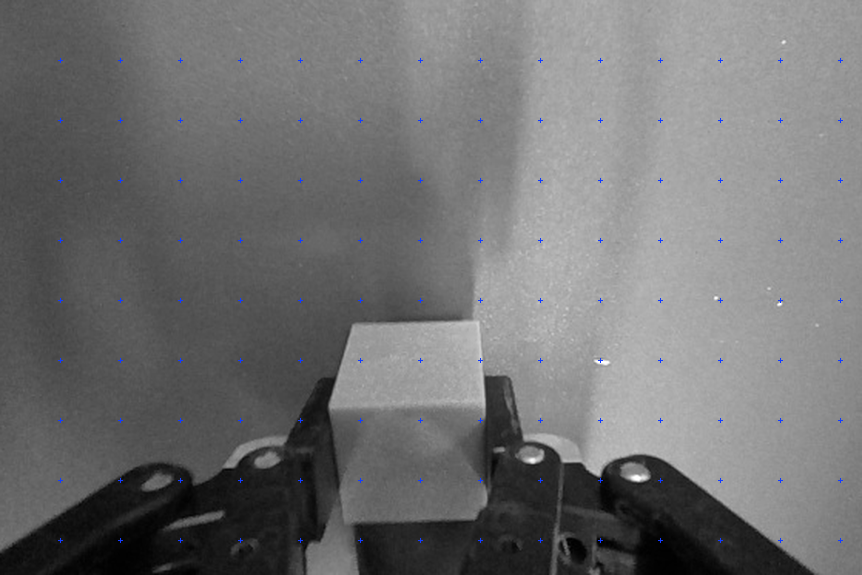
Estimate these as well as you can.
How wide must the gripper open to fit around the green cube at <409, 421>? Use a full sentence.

To grasp the green cube at <409, 421>, the gripper must open about 3.5 cm.

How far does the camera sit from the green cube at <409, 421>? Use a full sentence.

Along the camera's viewing axis, the green cube at <409, 421> is 13.6 cm out.

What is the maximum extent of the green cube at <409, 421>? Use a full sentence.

The longest measurement of the green cube at <409, 421> is around 4.9 cm.

